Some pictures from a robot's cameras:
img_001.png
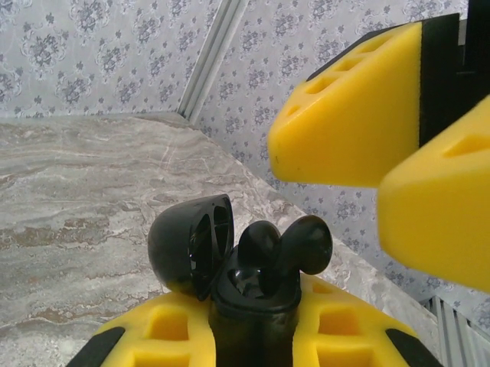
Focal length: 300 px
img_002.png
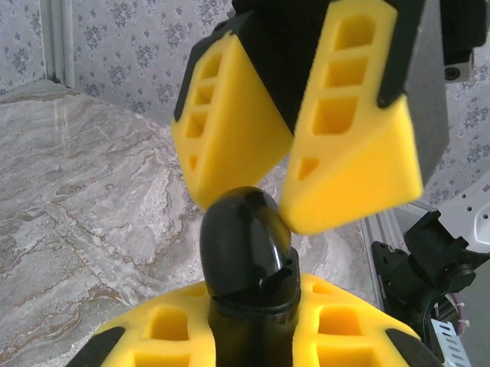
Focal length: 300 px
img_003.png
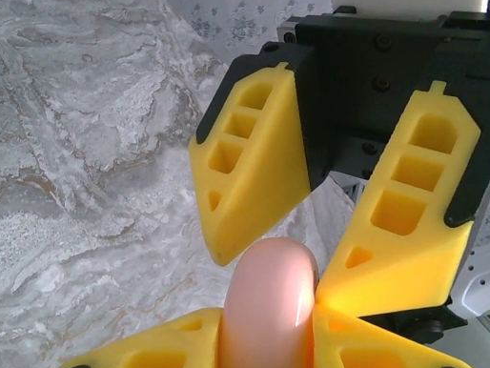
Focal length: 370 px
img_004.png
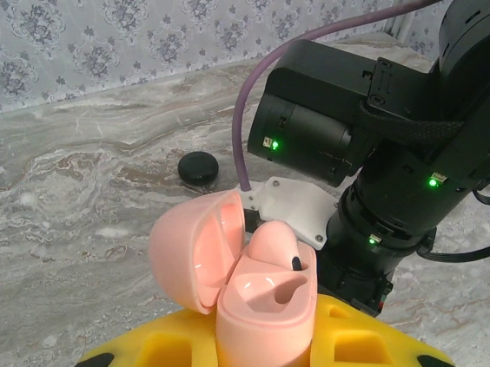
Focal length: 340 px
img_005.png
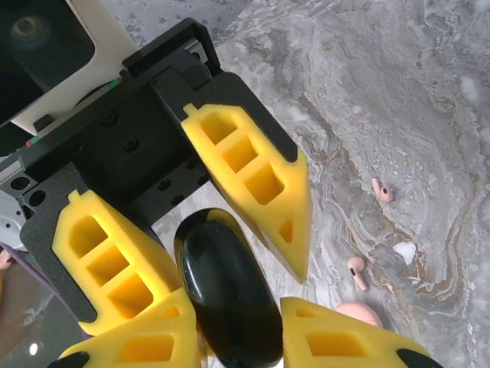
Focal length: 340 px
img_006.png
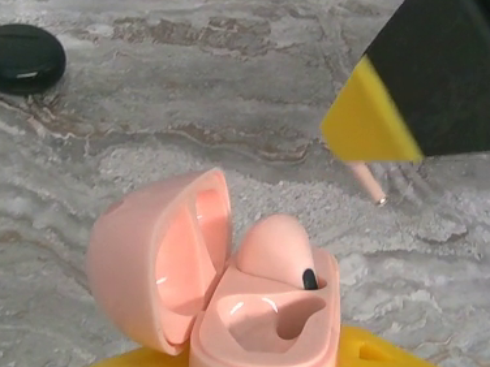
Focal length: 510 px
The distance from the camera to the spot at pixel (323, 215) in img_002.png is 2.9 inches.
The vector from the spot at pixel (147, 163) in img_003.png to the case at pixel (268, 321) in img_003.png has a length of 14.2 inches.
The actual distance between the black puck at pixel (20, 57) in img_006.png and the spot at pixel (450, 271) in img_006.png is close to 10.9 inches.
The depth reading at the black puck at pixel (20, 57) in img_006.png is 11.2 inches.
